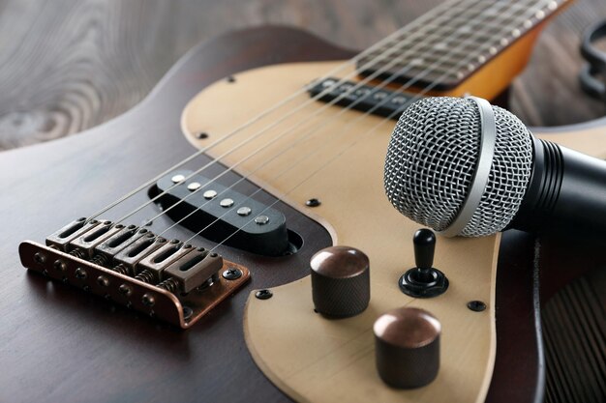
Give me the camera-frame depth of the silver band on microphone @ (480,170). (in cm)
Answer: 43.2
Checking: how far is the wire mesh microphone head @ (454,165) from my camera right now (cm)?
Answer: 43.2
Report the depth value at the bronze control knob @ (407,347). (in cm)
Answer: 39.8
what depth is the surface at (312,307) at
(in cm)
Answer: 45.4
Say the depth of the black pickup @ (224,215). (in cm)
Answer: 50.8
